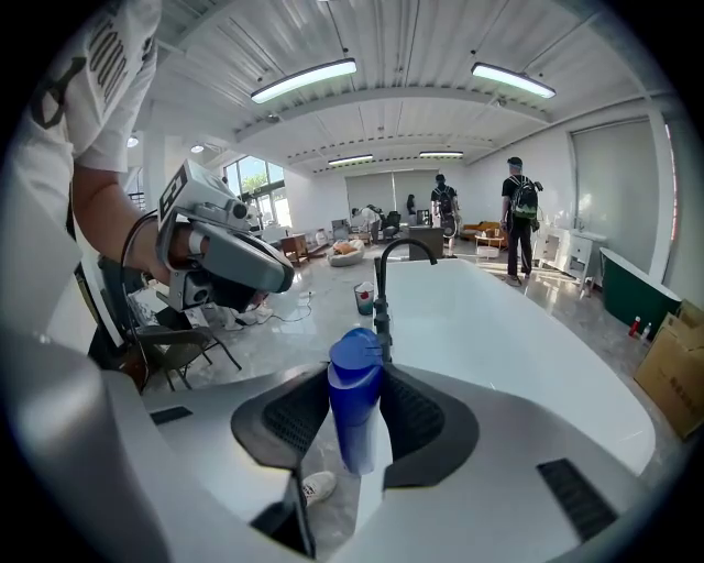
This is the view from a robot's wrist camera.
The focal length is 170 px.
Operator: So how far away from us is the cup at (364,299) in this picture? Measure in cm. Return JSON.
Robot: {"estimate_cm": 175}
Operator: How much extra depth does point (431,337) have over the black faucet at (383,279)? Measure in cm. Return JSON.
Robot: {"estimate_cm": 44}
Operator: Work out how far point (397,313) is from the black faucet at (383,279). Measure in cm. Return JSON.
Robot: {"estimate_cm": 76}
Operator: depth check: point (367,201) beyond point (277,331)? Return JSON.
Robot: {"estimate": true}
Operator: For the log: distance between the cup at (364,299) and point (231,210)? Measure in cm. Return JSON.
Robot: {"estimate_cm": 163}
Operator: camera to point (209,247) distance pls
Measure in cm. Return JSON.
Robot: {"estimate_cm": 12}
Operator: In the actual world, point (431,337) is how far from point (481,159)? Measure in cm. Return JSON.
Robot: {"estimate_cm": 597}
